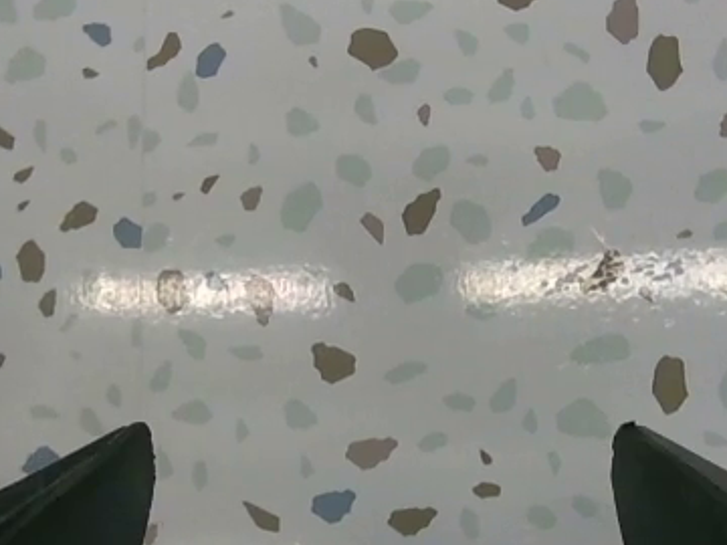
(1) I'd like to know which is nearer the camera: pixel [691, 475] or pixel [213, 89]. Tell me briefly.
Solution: The nearer to the camera, of pixel [691, 475] and pixel [213, 89], is pixel [691, 475].
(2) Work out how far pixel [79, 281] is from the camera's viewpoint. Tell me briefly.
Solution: Pixel [79, 281] has a depth from the camera of 352 mm.
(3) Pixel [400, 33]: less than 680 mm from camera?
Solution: Yes.
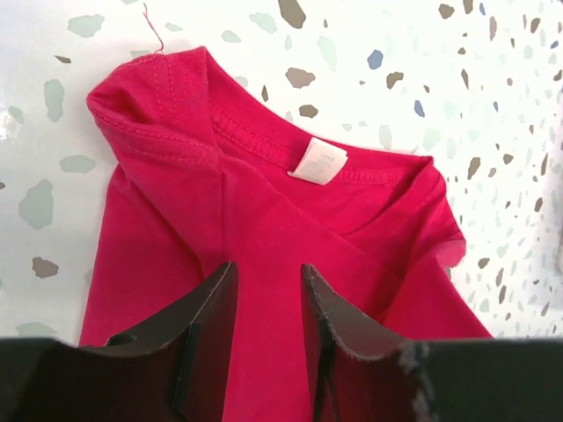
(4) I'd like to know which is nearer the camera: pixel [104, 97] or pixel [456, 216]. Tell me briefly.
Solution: The nearer to the camera, of pixel [104, 97] and pixel [456, 216], is pixel [104, 97].
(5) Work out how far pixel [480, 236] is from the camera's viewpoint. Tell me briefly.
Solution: Pixel [480, 236] has a depth from the camera of 335 mm.
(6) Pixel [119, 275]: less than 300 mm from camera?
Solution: Yes.
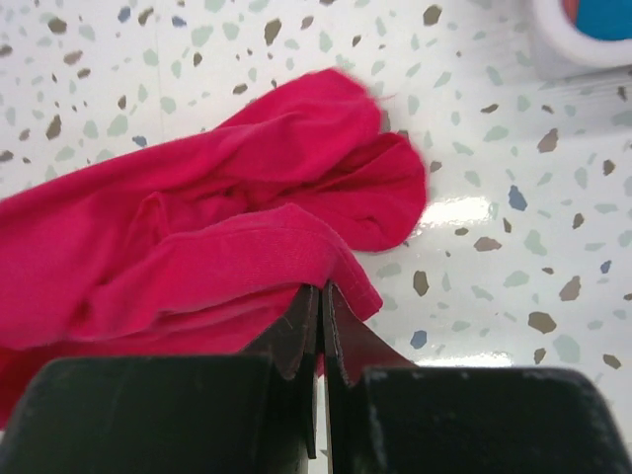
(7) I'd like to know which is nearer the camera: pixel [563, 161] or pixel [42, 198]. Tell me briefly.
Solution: The nearer to the camera, of pixel [563, 161] and pixel [42, 198], is pixel [42, 198].
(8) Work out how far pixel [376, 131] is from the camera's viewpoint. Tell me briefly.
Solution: Pixel [376, 131] has a depth from the camera of 286 mm.
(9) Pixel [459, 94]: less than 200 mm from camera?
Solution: No.
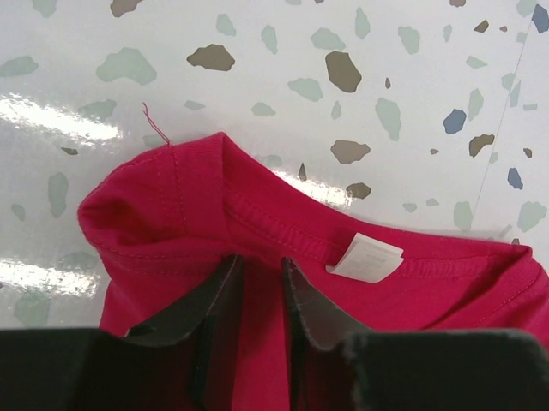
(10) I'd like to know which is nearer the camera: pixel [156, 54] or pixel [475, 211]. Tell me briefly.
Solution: The nearer to the camera, of pixel [156, 54] and pixel [475, 211], is pixel [156, 54].
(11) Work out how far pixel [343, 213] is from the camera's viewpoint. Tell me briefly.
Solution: Pixel [343, 213] has a depth from the camera of 163 mm.
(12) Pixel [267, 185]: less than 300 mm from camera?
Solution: Yes.
